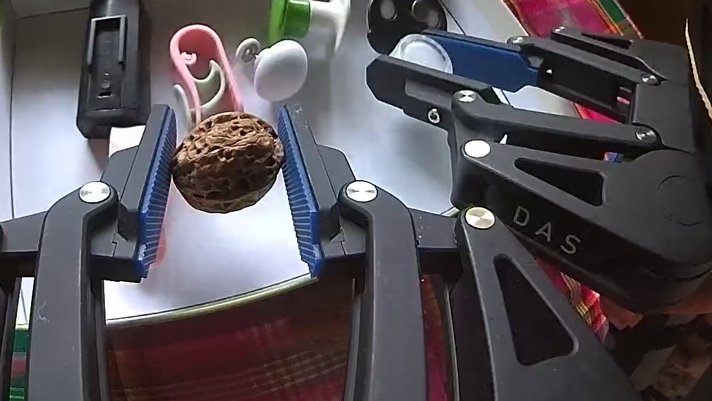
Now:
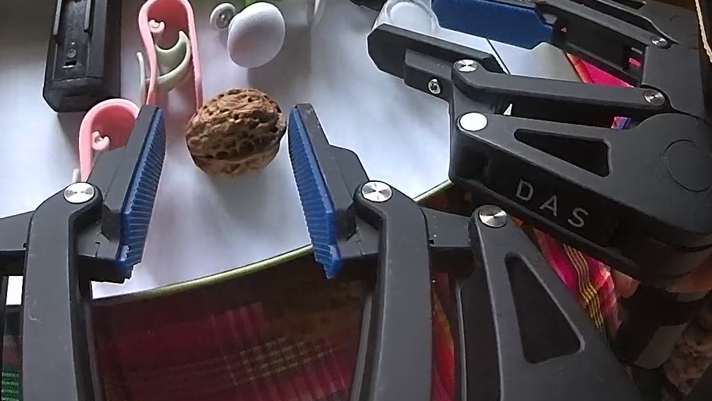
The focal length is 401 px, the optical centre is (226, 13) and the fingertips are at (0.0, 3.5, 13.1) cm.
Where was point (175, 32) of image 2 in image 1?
[205, 64]
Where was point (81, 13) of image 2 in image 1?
[114, 45]
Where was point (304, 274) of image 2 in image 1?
[316, 301]
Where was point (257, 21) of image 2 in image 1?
[283, 58]
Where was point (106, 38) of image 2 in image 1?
[138, 68]
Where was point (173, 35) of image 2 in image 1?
[203, 67]
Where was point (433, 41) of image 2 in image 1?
[432, 73]
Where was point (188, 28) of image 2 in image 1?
[219, 62]
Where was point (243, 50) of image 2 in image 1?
[269, 84]
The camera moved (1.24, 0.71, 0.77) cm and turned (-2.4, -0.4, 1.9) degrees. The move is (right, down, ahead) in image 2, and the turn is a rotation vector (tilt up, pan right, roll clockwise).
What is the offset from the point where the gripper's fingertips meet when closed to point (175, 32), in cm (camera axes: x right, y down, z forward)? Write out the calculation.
Same point in image 1: (205, 64)
Lens distortion: small
With the camera's turn undone = (205, 64) rotated by (2.4, 0.4, -1.9) degrees = (209, 48)
Disparity in x = 209 - 175 = 34 px
Pixels from centre = 209 - 226 = -17 px
Depth = (focal length * move right - pixels from centre * move ahead) / disparity = (401 * 1.24 - (-17) * 0.77) / 34 = (497.24 - (-13.09)) / 34 = 510.33 / 34 = 15.0 cm
Right of the camera = (x - centre x) * depth / focal length = (175 - 226) * 15.0 / 401 = -1.9 cm
Down from the camera = (y - centre y) * depth / focal length = (32 - 13) * 15.0 / 401 = 0.7 cm
Offset = (right, down, depth) - fingertips = (-1.9, 0.7, 15.0) - (0.0, 3.5, 13.1) = (-1.9, -2.8, 1.9) cm
Between the fingers? no
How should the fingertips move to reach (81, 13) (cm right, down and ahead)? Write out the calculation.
Same point in image 1: (114, 45)
Lens distortion: too large to triangulate
Depth: about 14.4 cm
Right of the camera: about -5.5 cm
Down from the camera: about 0.0 cm
Offset = (right, down, depth) - fingertips = (-5.5, 0.0, 14.4) - (0.0, 3.5, 13.1) = (-5.5, -3.5, 1.3) cm
Between the fingers? no
